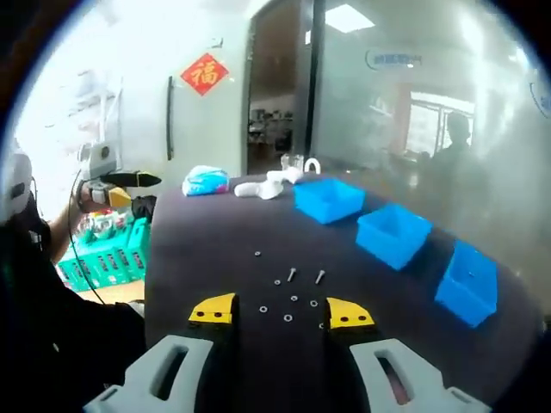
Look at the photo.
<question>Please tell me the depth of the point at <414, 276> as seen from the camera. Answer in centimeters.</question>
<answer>24.3 centimeters</answer>
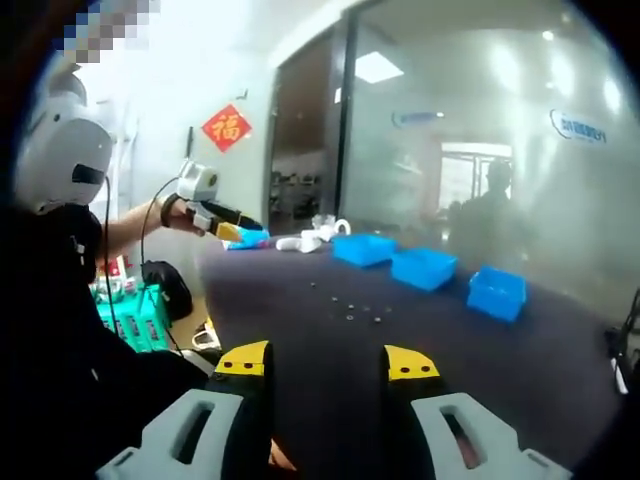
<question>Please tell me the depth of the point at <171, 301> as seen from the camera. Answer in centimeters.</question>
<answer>120.1 centimeters</answer>
